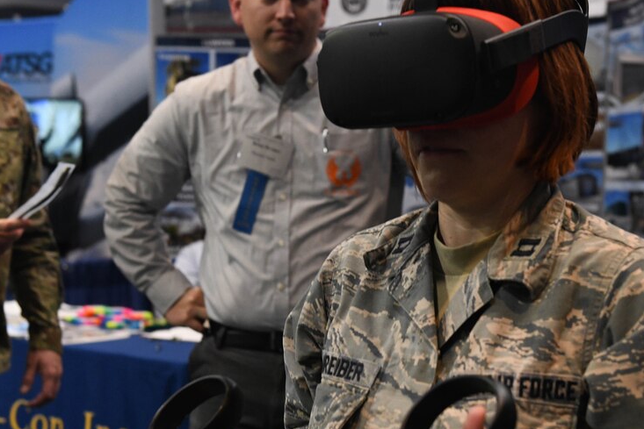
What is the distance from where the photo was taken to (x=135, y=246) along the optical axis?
276 centimetres

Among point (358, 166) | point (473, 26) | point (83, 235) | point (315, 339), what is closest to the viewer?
point (473, 26)

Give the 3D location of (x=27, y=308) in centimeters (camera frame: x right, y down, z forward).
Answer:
(-81, 26, 278)

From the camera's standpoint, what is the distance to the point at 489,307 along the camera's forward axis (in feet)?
3.27

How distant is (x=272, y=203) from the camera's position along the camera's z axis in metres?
2.48

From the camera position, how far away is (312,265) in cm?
244

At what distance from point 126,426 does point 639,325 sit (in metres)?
2.64

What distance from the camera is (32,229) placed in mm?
2804

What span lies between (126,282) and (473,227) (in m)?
7.00

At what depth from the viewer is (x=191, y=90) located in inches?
102

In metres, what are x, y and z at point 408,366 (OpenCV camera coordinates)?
(0.09, 0.16, 1.02)

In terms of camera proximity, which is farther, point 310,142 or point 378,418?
point 310,142

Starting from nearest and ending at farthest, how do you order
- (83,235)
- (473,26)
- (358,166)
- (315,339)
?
1. (473,26)
2. (315,339)
3. (358,166)
4. (83,235)

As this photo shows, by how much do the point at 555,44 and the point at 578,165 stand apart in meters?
3.73

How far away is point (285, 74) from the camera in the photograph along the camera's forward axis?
2531mm

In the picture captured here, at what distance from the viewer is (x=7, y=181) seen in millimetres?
2639

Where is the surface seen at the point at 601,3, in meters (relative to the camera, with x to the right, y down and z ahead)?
(1.22, -0.92, 4.33)

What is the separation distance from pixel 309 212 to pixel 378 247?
52.4 inches

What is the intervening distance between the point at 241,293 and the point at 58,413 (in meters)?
1.36

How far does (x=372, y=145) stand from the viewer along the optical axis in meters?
2.47

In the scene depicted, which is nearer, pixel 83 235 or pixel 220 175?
pixel 220 175

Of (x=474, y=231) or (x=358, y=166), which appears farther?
(x=358, y=166)

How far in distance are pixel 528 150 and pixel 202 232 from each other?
5.44 metres
